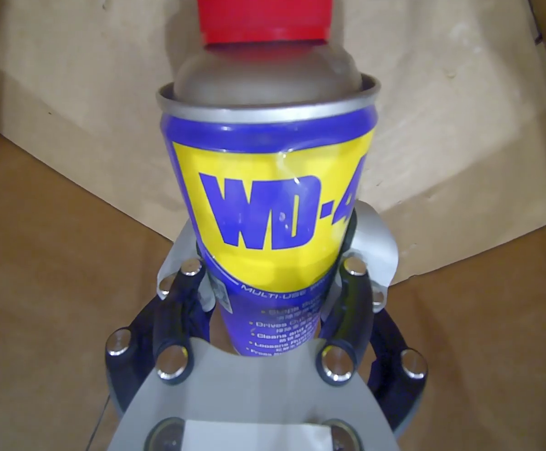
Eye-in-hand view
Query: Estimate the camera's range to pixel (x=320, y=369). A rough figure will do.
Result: 6cm.
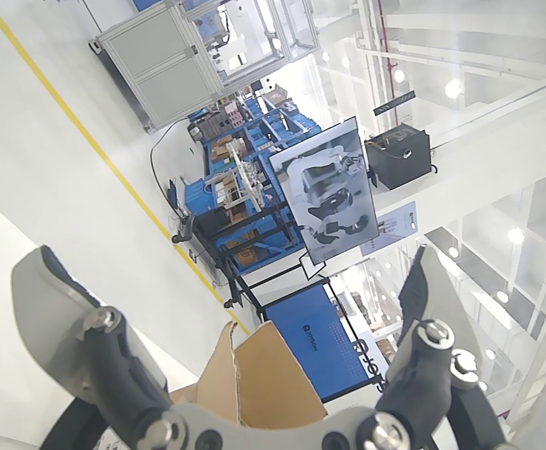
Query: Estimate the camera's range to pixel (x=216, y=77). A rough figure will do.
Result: 281cm.
